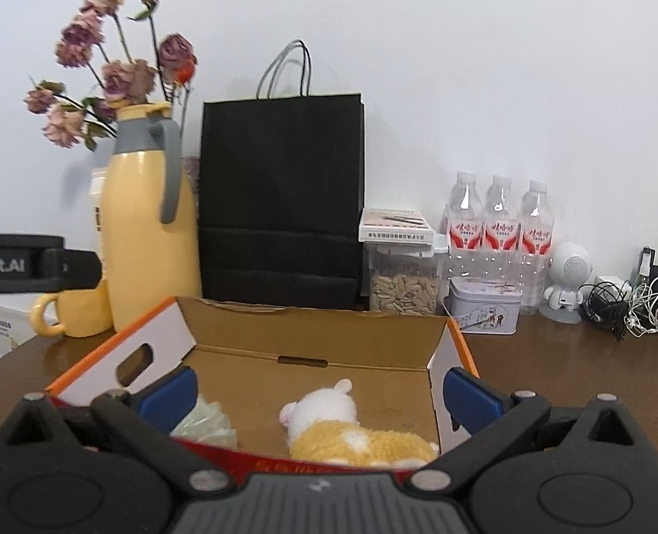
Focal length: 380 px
Can you tell how far pixel (198, 118) is from the camera?
=> 628 millimeters
Estimate the camera's range to pixel (440, 178).
=> 599 millimeters
How far does pixel (339, 411) lie from the point of view of this shot?
=> 267 millimeters
Give the depth of pixel (533, 53) relative to the camera.
=> 506 millimeters
Next, the distance between pixel (148, 368) and pixel (440, 178).
=> 513 millimeters
Could you estimate how far pixel (516, 223) is from the camera?
=> 554 millimeters
I need to know: is pixel (148, 368) nearer the camera than pixel (481, 348) is? Write 1 for yes and 0 for no.
=> 1
